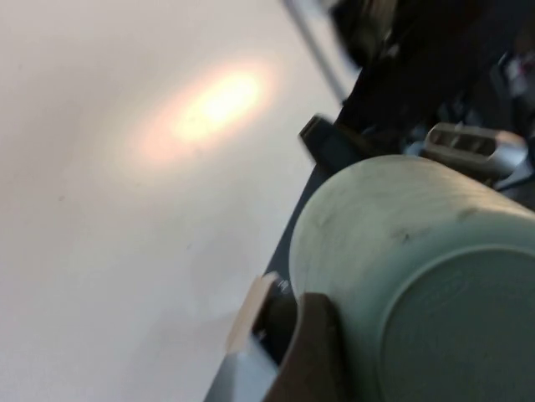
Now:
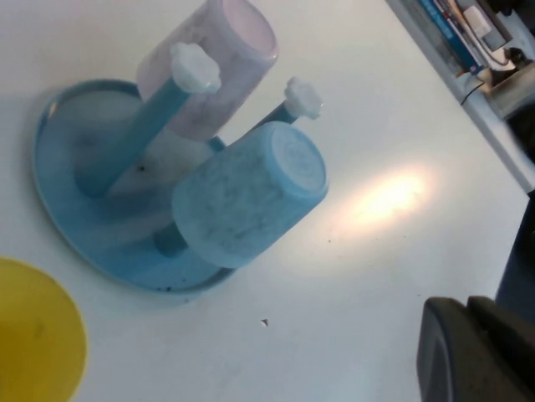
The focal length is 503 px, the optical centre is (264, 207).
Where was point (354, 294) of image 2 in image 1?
[94, 261]
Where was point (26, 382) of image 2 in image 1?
out of view
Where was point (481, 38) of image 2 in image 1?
out of view
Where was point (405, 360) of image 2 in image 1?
[163, 327]
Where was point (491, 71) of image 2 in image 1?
out of view
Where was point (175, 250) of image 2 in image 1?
out of view
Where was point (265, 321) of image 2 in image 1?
out of view
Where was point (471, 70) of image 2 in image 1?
out of view
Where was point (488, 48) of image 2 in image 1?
out of view
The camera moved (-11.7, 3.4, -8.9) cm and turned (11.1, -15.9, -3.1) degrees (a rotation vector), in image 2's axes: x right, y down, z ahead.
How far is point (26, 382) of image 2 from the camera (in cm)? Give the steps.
Same point in image 1: out of view, so can't triangulate
Depth ≈ 25.5 cm
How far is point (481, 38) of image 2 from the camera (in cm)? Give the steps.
Same point in image 1: out of view, so can't triangulate
Depth ≈ 115.6 cm
